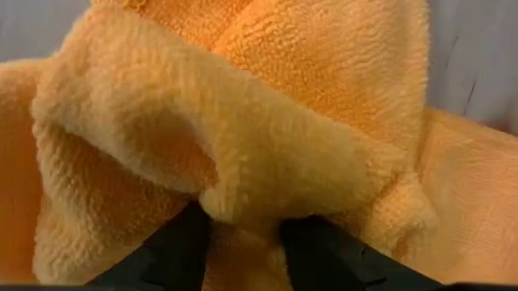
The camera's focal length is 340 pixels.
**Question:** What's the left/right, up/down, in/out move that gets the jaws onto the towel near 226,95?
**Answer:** 8 mm to the left; 43 mm up; 19 mm back

